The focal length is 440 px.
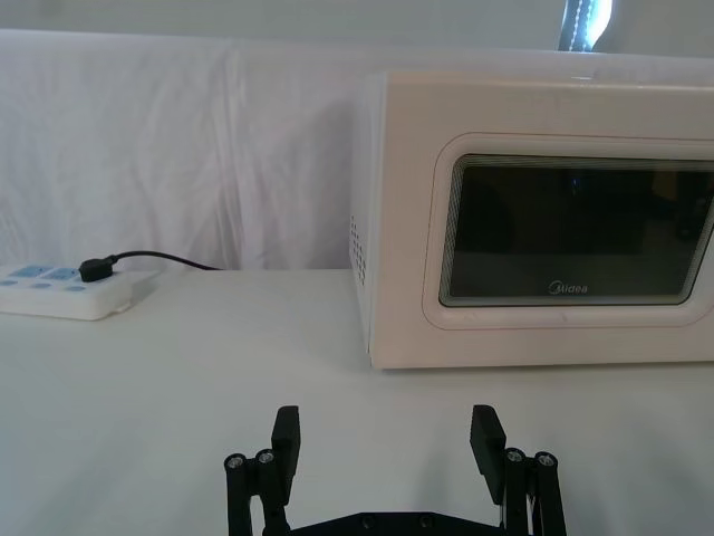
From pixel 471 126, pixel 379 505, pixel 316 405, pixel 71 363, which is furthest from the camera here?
pixel 71 363

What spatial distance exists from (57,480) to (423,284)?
28.3 centimetres

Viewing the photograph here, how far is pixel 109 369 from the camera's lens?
39.4 centimetres

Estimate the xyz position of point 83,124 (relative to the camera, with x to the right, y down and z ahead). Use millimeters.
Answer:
(-382, -197, 603)

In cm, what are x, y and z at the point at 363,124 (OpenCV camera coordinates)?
(0.2, -14.2, 43.9)

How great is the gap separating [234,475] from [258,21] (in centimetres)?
80.5

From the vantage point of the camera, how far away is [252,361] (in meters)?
0.412

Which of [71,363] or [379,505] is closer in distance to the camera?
[379,505]

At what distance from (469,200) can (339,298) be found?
0.834ft

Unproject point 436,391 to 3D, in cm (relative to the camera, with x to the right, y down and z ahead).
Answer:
(6.4, 10.5, 37.5)

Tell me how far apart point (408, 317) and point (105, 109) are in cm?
52.1

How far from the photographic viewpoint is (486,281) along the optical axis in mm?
368

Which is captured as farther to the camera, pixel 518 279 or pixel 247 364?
pixel 247 364

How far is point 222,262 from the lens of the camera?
2.260 feet

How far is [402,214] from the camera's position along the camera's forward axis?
1.085ft

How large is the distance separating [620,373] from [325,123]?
47.6 cm

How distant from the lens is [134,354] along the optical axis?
41.6 cm

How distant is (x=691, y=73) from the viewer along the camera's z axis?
0.662 metres

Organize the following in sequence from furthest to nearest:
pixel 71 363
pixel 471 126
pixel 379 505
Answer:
pixel 71 363 > pixel 471 126 > pixel 379 505

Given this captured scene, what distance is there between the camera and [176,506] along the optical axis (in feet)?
0.866

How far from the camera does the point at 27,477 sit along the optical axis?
0.281 meters

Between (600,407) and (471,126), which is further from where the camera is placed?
(600,407)

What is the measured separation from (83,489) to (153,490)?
0.144ft
